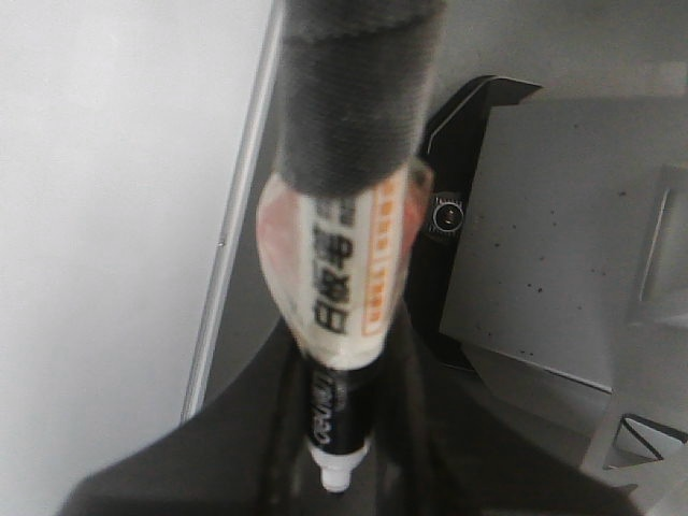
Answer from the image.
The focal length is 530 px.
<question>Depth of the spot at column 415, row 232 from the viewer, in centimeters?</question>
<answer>10.6</answer>
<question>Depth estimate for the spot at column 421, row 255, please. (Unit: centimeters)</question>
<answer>95.1</answer>
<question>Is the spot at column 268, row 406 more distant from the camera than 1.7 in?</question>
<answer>Yep.</answer>
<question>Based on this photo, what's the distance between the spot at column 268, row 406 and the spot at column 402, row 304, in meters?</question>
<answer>0.039</answer>
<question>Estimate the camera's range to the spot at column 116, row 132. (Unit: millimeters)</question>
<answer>281</answer>
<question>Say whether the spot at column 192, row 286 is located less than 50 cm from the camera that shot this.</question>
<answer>Yep.</answer>
